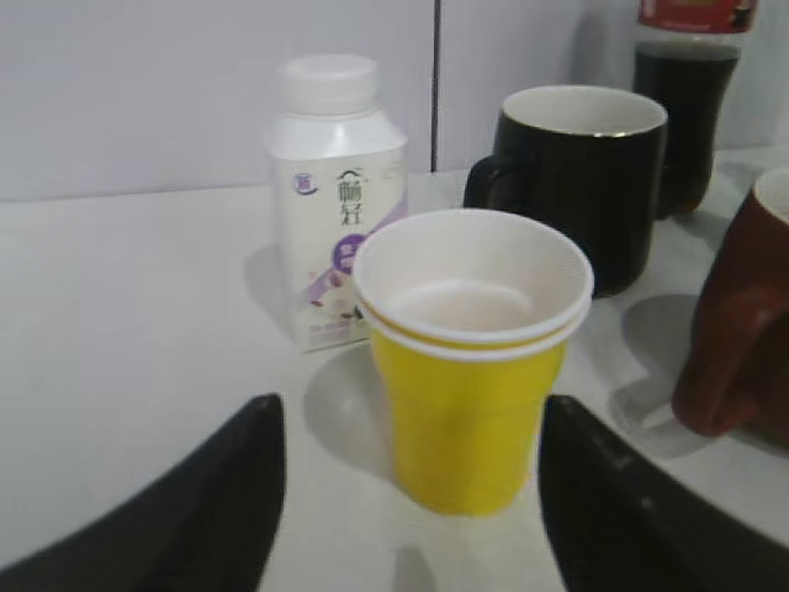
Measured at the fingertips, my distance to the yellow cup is 4.0 cm.
